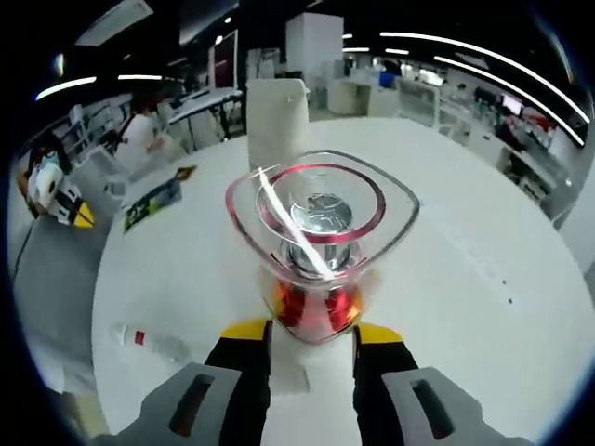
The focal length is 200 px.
**Question:** Checking: how far is point (424,203) from my camera right now? (in metres) Reply in plain English.
**Answer:** About 0.301 m from the camera.

**Question:** Checking: how far is point (380,82) from my camera right now? (in metres) Reply in plain English.
**Answer:** About 2.047 m from the camera.

**Question:** Checking: how far is point (362,148) from my camera right now? (in metres) Reply in plain English.
**Answer:** About 0.445 m from the camera.

